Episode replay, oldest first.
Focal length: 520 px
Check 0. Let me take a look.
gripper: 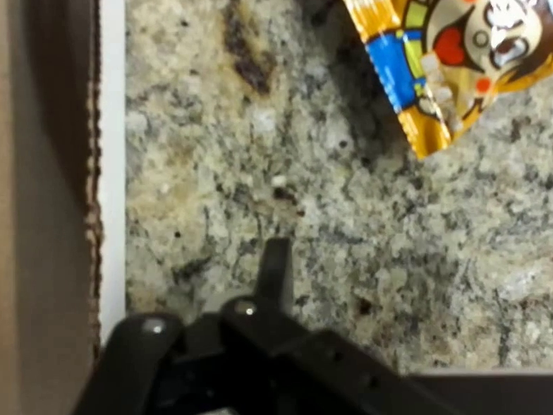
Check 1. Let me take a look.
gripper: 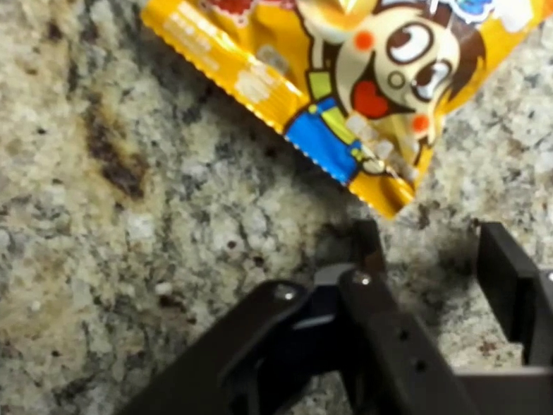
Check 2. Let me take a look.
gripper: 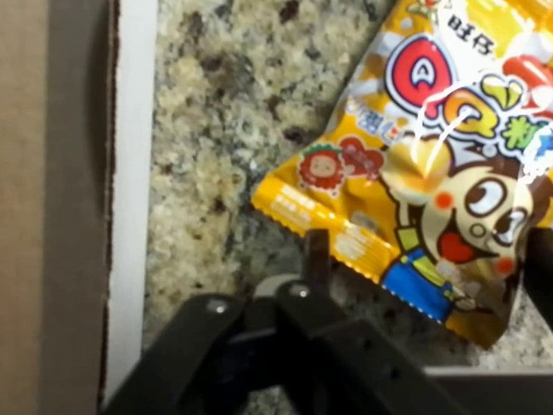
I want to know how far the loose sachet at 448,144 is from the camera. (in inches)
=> 5.7 inches
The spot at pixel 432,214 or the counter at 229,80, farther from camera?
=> the counter at 229,80
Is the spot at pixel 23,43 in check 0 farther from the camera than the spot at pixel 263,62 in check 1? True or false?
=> true
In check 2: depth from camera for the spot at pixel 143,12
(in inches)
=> 6.9 inches
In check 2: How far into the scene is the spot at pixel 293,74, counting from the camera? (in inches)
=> 6.9 inches
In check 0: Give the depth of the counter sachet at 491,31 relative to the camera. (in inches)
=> 5.9 inches
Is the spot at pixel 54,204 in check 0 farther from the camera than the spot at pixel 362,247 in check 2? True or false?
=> true
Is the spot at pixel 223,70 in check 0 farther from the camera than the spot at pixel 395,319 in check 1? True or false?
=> true
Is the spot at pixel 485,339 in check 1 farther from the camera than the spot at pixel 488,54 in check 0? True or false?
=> true
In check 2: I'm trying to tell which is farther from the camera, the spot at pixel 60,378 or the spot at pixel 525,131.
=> the spot at pixel 60,378
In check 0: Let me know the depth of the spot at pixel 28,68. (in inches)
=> 6.9 inches
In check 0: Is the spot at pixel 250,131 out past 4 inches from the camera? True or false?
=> true
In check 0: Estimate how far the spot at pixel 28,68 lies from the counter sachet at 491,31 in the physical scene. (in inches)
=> 5.7 inches
